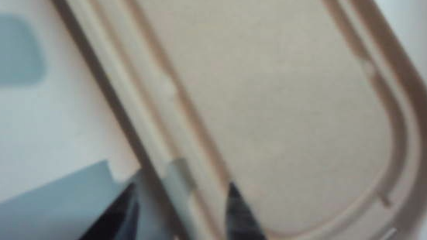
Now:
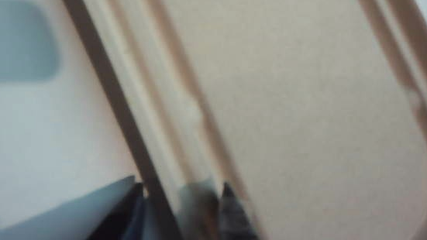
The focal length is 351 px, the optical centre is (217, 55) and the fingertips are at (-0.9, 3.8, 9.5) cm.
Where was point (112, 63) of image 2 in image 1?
[94, 49]
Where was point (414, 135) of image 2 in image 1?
[370, 100]
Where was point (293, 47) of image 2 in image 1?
[255, 26]
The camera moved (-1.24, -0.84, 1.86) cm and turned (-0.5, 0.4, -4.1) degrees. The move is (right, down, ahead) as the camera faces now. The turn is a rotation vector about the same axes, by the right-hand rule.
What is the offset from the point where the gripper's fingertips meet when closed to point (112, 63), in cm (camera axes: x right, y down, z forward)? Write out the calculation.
Same point in image 1: (94, 49)
Lens distortion: small
Corrected for the turn = (94, 49) rotated by (0.5, -0.4, 4.1) degrees = (92, 37)
Disparity in y = 37 − 63 = -26 px
Pixels from centre = 37 − 55 = -18 px
Depth = (focal length × move down − pixels from centre × move ahead) / disparity = (351 × (-0.84) − (-18) × 1.86) / (-26) = (-294.84 − (-33.48)) / (-26) = -261.36 / (-26) = 10.1 cm
Right of the camera = (x − centre x) × depth / focal length = (112 − 217) × 10.1 / 351 = -3.0 cm
Down from the camera = (y − centre y) × depth / focal length = (63 − 55) × 10.1 / 351 = 0.2 cm
From the fingertips = (right, down, depth) − fingertips = (-3.0, 0.2, 10.1) − (-0.9, 3.8, 9.5) = (-2.1, -3.6, 0.6) cm
Between the fingers? no
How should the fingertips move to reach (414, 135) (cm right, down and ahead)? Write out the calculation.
Same point in image 1: (370, 100)
Lens distortion: small
Corrected for the turn = (370, 100) rotated by (0.5, -0.4, 4.1) degrees = (363, 107)
Disparity in x = 363 − 414 = -51 px
Pixels from centre = 363 − 217 = 146 px
Depth = (focal length × move right − pixels from centre × move ahead) / disparity = (351 × (-1.24) − 146 × 1.86) / (-51) = (-435.24 − 271.56) / (-51) = -706.8 / (-51) = 13.9 cm
Right of the camera = (x − centre x) × depth / focal length = (414 − 217) × 13.9 / 351 = 7.8 cm
Down from the camera = (y − centre y) × depth / focal length = (135 − 55) × 13.9 / 351 = 3.2 cm
From the fingertips = (right, down, depth) − fingertips = (7.8, 3.2, 13.9) − (-0.9, 3.8, 9.5) = (8.7, -0.6, 4.4) cm
Between the fingers? no
